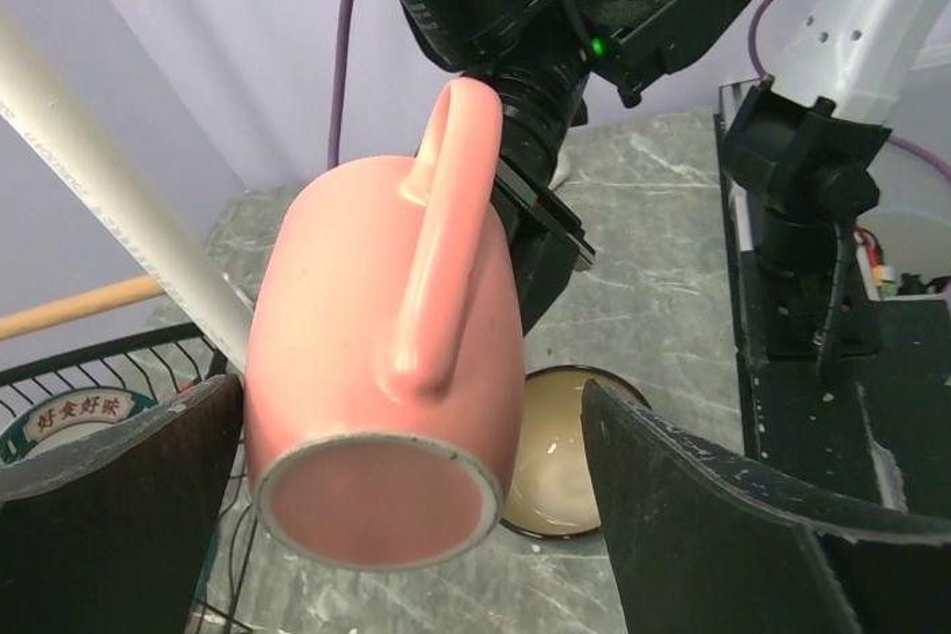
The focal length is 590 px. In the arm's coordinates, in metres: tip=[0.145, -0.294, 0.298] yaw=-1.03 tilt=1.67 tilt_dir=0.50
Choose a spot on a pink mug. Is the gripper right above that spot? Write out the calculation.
Pink mug: pixel (387, 339)
Going straight down, the gripper lands at: (411, 392)
Gap right in the picture ≈ 0.004 m
Gap up in the picture ≈ -0.003 m
Picture right, in the arm's axes = (cos(yaw), sin(yaw)) = (cos(-1.03), sin(-1.03)) = (0.515, -0.857)
Picture up, in the arm's axes = (-sin(yaw), cos(yaw)) = (0.857, 0.515)
Move = gap right × picture right + gap up × picture up = 0.004 × (0.515, -0.857) + (-0.003) × (0.857, 0.515) = (-0.001, -0.005) m
Target = tip + move = (0.145, -0.294) + (-0.001, -0.005) = (0.144, -0.299) m
Length of the move = √((-0.001)² + (-0.005)²) = 0.005 m
Lined up (within 0.02 m)? 0.005 < 0.02, so yes
